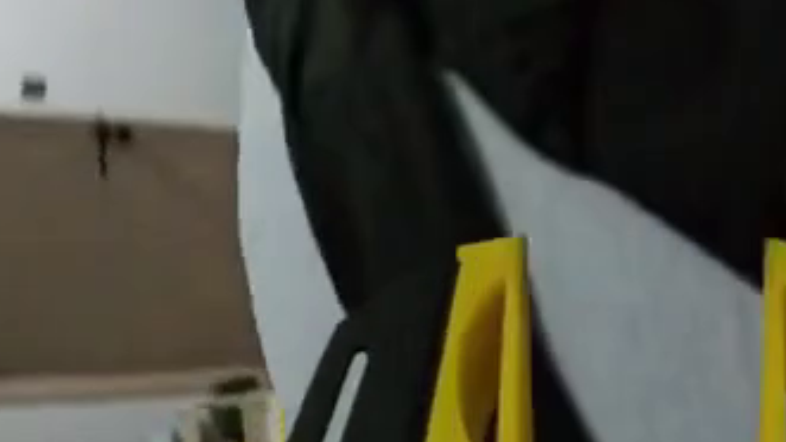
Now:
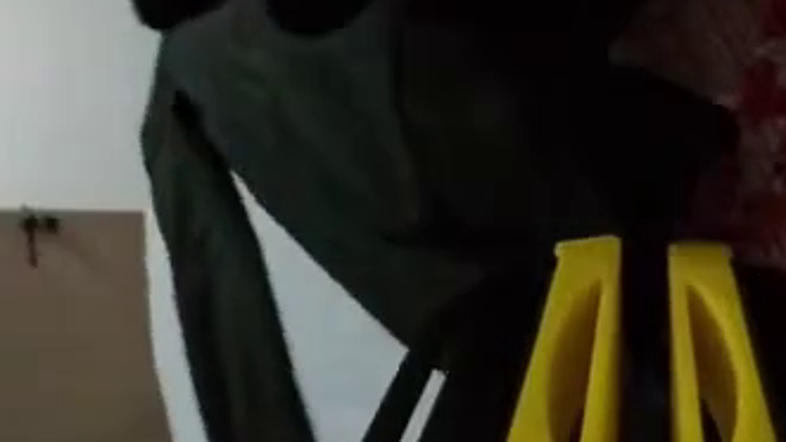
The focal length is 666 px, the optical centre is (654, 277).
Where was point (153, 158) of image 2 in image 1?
[268, 12]
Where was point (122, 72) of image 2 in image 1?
out of view
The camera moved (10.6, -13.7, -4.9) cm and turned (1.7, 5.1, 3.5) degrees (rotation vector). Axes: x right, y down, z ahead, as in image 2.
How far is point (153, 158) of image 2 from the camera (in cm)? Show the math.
Same point in image 1: (268, 12)
Lens distortion: too large to triangulate
Depth by eye ≈ 81.7 cm
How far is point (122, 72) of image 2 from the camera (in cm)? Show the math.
Same point in image 1: out of view, so can't triangulate
Depth by eye ≈ 244.9 cm
